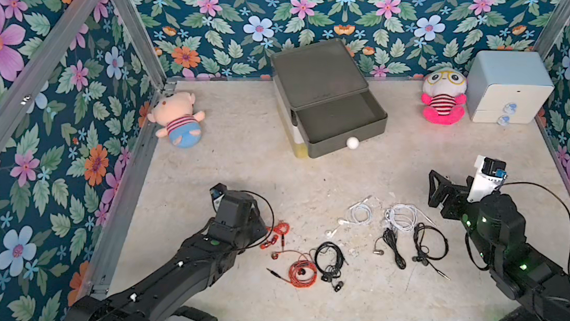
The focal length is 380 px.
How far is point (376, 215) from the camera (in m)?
0.937
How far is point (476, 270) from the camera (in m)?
0.699
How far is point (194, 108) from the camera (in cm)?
109.5
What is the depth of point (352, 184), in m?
0.992
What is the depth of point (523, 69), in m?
1.037
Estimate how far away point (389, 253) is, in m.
0.881
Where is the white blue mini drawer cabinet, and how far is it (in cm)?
(503, 87), 100.8 cm
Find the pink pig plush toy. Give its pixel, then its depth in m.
(173, 110), 1.057 m
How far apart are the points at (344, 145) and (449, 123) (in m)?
0.383
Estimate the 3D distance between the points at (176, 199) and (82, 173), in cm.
22.2
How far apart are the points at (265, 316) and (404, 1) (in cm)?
85.0
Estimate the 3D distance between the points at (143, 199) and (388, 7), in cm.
82.6
